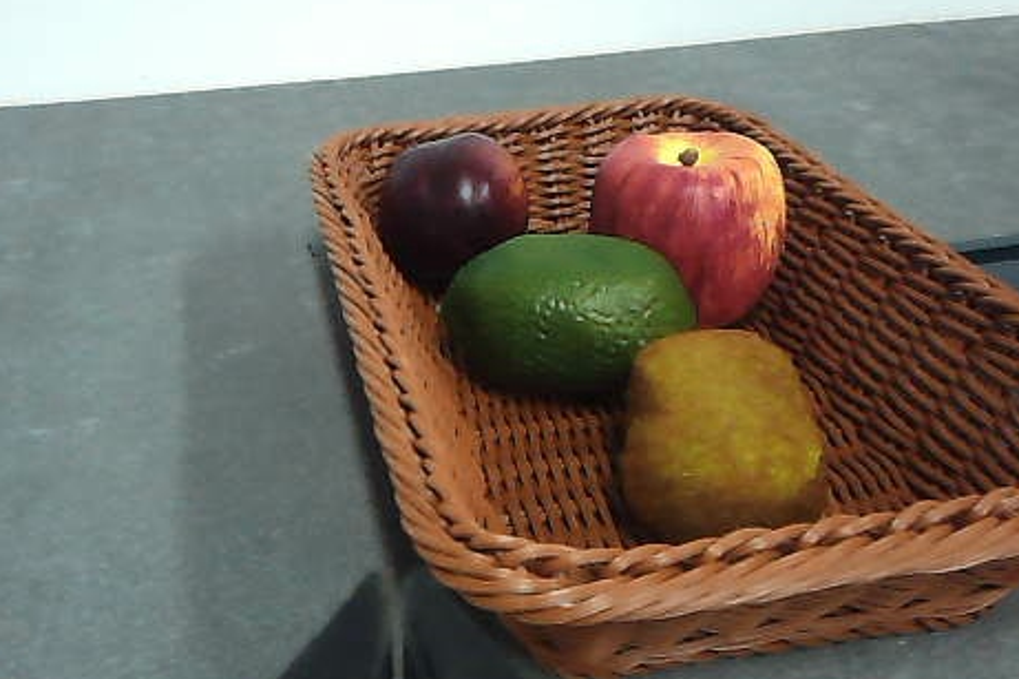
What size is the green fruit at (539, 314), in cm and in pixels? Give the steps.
True span ≈ 8.3 cm
Edges: (443, 314), (695, 314)
Apparent span = 695 - 443 = 252 px
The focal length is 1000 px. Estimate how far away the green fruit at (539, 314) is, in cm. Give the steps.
Depth = focal length · true span / apparent span = 1000 · 8.3 / 252 = 32.9 cm
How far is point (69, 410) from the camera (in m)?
0.373
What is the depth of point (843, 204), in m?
0.362
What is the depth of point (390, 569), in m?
0.297
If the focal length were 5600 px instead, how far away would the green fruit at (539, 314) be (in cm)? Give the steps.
Depth = focal length · true span / apparent span = 5600 · 8.3 / 252 = 184.4 cm
